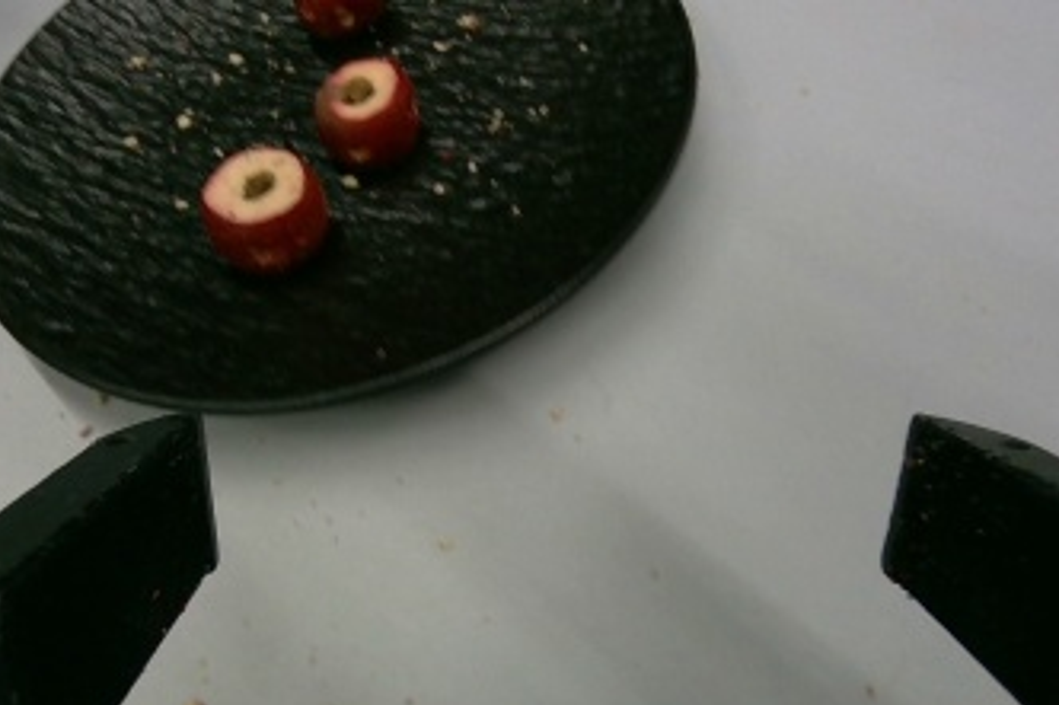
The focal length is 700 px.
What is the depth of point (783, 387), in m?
0.160
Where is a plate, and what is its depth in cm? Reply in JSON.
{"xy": [148, 87], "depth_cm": 22.1}
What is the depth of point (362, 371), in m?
0.150
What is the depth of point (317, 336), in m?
0.162
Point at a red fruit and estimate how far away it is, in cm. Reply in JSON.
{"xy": [266, 215], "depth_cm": 16.4}
